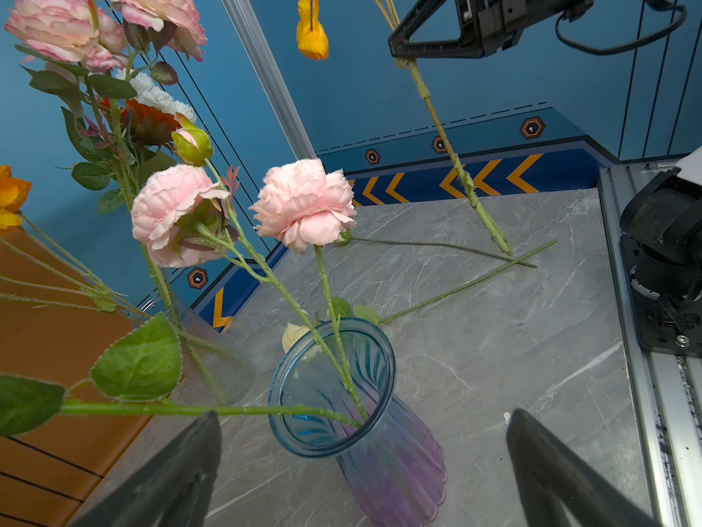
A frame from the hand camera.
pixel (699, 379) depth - 0.306 m.
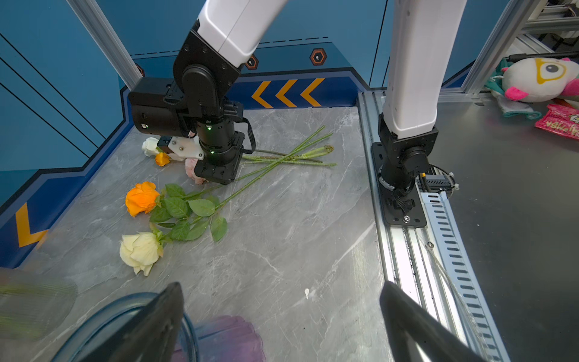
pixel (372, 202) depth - 0.407 m.
